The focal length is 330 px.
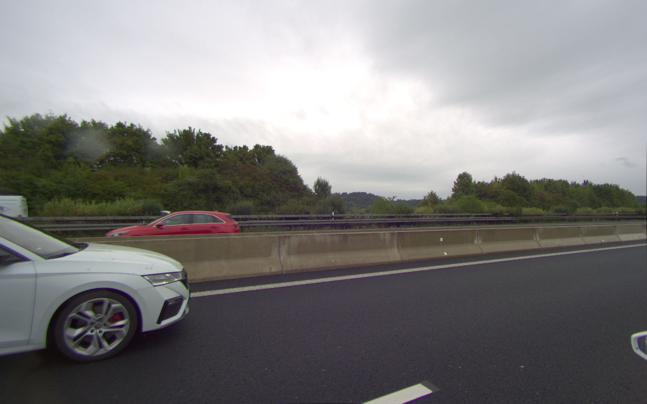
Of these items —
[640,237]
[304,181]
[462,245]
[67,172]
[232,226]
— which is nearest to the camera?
[462,245]

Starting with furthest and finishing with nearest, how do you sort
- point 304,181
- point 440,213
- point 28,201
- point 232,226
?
point 304,181, point 440,213, point 28,201, point 232,226

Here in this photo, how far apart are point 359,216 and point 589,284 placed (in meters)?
21.3

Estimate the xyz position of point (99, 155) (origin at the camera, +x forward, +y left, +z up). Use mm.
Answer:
(41214, 28072, 5850)

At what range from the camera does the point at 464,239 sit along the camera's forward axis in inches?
423

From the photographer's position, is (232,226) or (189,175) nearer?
(232,226)

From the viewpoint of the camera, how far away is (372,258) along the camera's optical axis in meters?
8.57

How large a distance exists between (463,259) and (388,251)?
2374 millimetres

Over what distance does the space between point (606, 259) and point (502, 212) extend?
31092 millimetres

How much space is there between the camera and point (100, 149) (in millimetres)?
42518

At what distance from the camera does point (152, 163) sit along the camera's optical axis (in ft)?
148

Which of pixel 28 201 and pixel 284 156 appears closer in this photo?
pixel 28 201

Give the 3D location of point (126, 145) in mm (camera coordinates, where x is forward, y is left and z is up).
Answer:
(42418, 25466, 7235)

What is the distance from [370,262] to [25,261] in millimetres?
6690

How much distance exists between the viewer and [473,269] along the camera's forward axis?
309 inches

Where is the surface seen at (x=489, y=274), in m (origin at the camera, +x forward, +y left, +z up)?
(7.50, -3.69, -1.52)

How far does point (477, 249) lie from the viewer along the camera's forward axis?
424 inches

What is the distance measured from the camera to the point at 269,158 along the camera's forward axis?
53.4 meters

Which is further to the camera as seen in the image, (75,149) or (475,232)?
(75,149)

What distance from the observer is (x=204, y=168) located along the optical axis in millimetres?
41865

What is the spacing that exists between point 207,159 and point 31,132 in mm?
19610

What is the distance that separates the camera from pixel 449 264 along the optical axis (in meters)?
8.53

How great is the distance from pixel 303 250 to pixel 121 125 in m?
46.7
